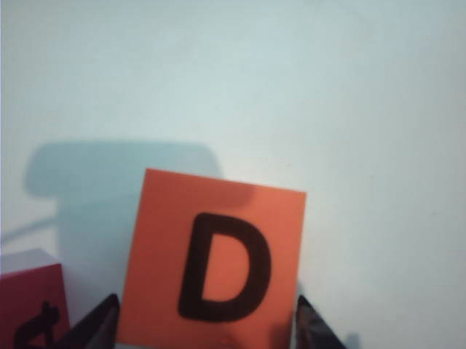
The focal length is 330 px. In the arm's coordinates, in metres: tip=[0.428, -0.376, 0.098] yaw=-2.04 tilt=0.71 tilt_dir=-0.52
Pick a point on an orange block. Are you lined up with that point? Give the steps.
Orange block: pixel (212, 274)
Spot straight below the gripper: (206, 307)
Error right in the picture ≈ 0.002 m
Error up in the picture ≈ 0.010 m
Picture right, in the arm's axes = (cos(yaw), sin(yaw)) = (cos(-2.04), sin(-2.04)) = (-0.452, -0.892)
Picture up, in the arm's axes = (-sin(yaw), cos(yaw)) = (0.892, -0.452)
Move = error right * picture right + error up * picture up = 0.002 * (-0.452, -0.892) + 0.010 * (0.892, -0.452) = (0.008, -0.006) m
Target = tip + move = (0.428, -0.376) + (0.008, -0.006) = (0.436, -0.382) m
Length of the move = sqrt(0.008^2 + (-0.006)^2) = 0.010 m
Lined up (within 0.02 m)? 0.010 < 0.02, so yes
